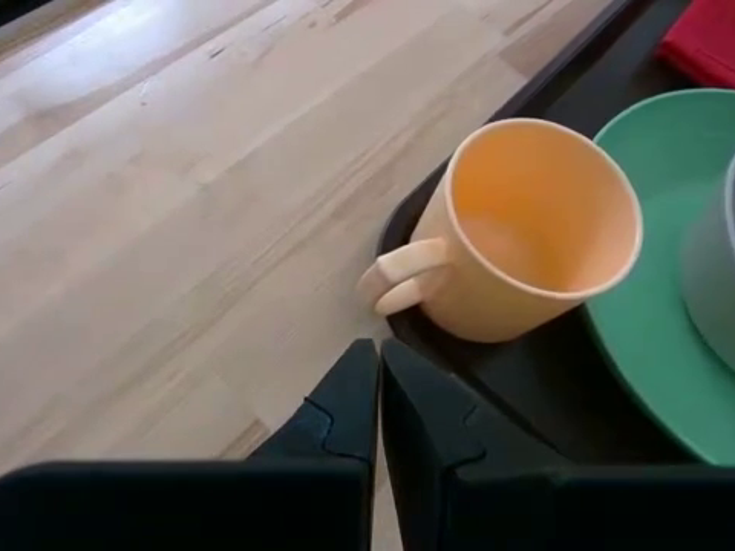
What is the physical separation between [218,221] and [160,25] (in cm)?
16.0

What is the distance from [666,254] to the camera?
318mm

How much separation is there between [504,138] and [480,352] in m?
0.115

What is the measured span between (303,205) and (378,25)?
0.164 metres

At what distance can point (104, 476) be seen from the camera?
0.113 ft

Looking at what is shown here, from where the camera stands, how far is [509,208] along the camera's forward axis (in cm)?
27.9

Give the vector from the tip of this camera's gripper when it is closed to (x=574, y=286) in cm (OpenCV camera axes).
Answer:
(9.4, -1.5, 12.9)

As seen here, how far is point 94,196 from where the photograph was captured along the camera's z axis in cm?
27.7

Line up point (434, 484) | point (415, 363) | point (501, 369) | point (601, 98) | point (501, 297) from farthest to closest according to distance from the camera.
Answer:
point (601, 98), point (501, 369), point (501, 297), point (415, 363), point (434, 484)

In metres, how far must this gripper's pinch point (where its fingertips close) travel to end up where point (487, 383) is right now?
0.178

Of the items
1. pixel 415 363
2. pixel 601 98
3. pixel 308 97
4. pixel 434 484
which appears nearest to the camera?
pixel 434 484

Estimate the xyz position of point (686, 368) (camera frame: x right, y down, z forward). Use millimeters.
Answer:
(184, 54, 295)

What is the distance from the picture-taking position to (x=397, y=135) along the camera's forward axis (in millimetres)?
330

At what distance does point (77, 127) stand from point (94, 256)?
89 millimetres

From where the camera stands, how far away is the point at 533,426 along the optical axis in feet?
0.880

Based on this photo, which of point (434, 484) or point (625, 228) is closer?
point (434, 484)

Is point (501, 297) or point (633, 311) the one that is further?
point (633, 311)

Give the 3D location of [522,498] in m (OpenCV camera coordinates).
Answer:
(0.013, 0.018, 0.041)

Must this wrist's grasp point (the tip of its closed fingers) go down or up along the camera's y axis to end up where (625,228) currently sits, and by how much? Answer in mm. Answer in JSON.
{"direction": "up", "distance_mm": 40}

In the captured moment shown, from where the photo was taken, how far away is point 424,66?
358mm

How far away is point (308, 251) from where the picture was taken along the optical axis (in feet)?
0.942

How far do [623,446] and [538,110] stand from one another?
21.9 centimetres

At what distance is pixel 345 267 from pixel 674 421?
195 millimetres

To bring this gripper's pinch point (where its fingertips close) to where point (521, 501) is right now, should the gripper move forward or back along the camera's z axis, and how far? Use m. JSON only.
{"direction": "back", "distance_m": 0.068}

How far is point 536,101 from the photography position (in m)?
0.343

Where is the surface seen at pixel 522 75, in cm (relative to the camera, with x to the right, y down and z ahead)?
(11.3, -14.6, 37.0)

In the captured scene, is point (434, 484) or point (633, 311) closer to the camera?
point (434, 484)
